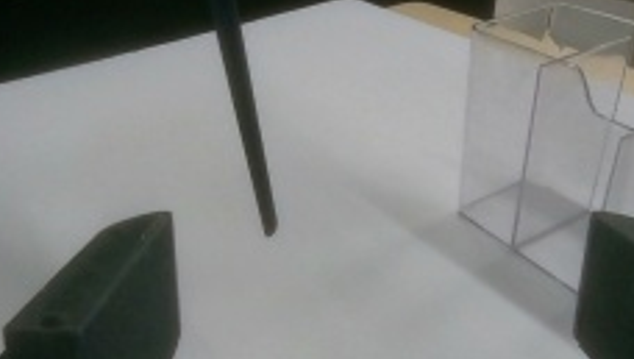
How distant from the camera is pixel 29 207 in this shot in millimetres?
348

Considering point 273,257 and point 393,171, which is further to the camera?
point 393,171

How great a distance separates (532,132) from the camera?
25.9 centimetres

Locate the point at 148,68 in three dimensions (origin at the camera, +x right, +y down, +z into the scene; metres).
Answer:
(-0.142, -0.093, 0.516)

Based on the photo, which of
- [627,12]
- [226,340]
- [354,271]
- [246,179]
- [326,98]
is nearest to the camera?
[226,340]

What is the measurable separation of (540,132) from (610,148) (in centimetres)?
3.3

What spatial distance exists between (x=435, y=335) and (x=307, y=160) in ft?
0.520

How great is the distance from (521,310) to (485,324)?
1.9cm

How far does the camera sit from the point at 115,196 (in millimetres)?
354

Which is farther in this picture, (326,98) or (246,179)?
(326,98)

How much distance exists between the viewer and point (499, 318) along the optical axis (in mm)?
259

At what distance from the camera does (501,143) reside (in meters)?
0.278

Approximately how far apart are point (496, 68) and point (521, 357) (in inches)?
4.86

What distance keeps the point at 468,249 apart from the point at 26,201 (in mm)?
252

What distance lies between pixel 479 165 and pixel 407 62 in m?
0.224

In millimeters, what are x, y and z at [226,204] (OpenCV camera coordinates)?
(-51, 14, 342)

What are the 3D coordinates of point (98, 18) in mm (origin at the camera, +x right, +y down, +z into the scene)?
(-344, -254, 969)

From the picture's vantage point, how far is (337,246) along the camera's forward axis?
12.10 inches

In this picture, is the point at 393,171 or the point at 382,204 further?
the point at 393,171

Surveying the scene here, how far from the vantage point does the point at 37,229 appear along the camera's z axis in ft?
1.079

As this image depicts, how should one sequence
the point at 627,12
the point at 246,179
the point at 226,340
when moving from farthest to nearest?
the point at 627,12, the point at 246,179, the point at 226,340

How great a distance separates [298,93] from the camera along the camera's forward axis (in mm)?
463

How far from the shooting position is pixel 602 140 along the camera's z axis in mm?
230
